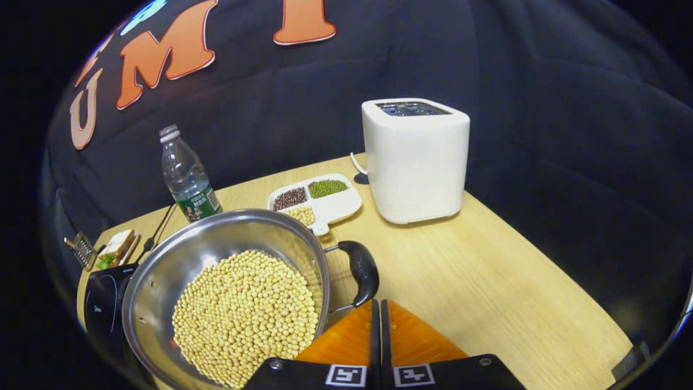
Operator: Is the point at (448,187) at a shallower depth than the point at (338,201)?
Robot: yep
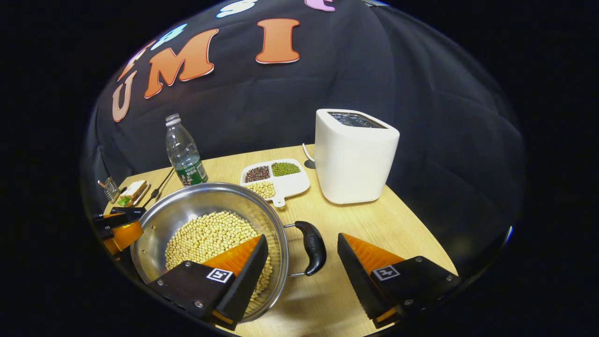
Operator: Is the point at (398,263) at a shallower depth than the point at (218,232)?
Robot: yep
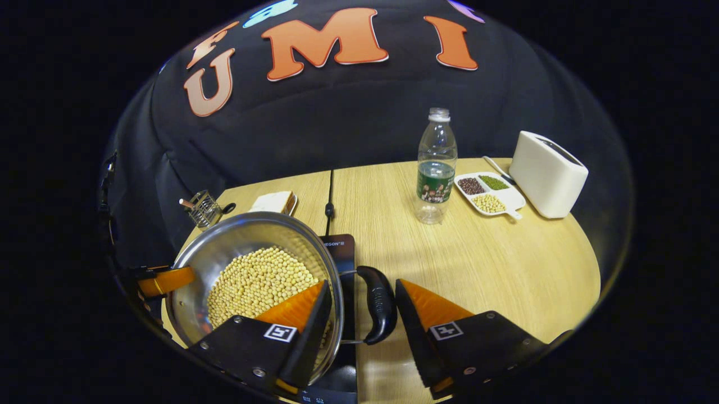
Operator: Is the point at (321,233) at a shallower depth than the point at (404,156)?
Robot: yep
